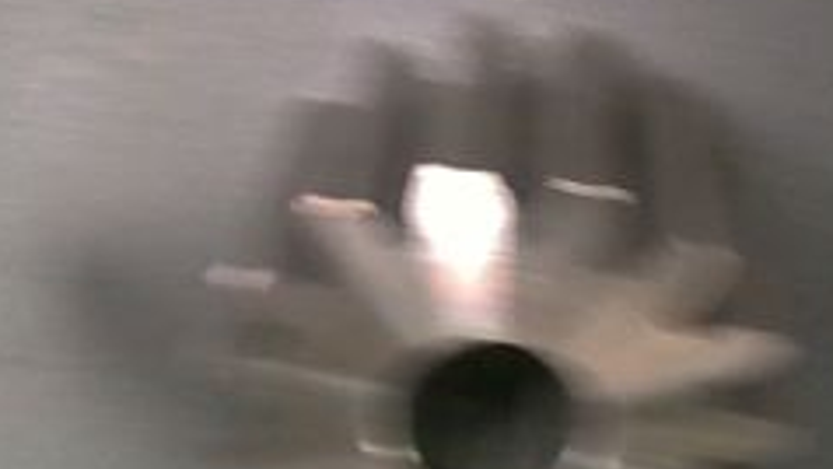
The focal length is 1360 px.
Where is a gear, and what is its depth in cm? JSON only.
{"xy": [467, 225], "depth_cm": 8.8}
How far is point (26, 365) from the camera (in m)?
0.125
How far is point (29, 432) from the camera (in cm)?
12.9
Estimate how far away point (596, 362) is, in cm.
9.2
